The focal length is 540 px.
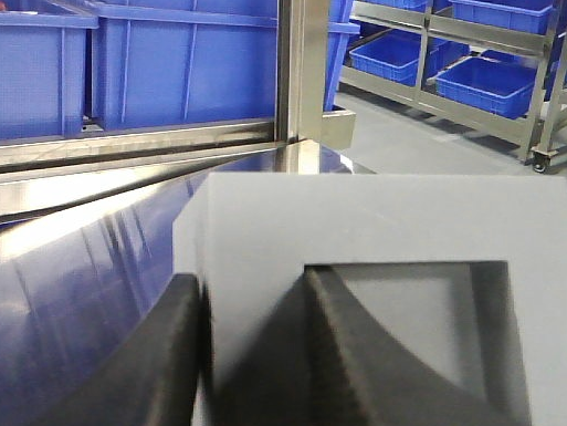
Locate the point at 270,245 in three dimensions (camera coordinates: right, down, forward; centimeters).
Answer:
(-0.3, 0.7, 11.6)

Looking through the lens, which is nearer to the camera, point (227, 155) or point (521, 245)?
point (521, 245)

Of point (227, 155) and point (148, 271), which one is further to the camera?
point (227, 155)

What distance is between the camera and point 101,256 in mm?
559

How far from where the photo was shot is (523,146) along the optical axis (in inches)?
103.43

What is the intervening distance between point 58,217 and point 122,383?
0.595 m

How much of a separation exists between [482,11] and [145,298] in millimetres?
2573

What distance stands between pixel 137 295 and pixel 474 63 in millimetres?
2920

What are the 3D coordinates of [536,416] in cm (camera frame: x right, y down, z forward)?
(5.6, 4.5, 13.1)

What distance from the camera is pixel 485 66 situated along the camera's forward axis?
9.791ft

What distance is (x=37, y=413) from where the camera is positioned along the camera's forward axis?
1.291ft

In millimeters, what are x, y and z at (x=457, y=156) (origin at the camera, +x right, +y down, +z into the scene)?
(838, -276, 2704)

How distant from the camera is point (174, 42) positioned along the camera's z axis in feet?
2.435

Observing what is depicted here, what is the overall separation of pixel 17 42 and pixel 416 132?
8.431 ft

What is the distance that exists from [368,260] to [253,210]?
1.10 inches

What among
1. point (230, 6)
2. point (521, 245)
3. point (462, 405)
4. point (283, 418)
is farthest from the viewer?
point (230, 6)

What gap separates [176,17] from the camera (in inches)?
27.93

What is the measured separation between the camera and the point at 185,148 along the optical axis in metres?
0.777

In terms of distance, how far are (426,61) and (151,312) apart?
122.06 inches

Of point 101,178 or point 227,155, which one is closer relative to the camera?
point 101,178

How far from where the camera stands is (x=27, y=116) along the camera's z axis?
2.179 feet

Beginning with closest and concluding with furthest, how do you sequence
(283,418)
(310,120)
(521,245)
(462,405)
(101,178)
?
1. (462,405)
2. (283,418)
3. (521,245)
4. (101,178)
5. (310,120)

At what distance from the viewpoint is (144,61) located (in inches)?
28.74
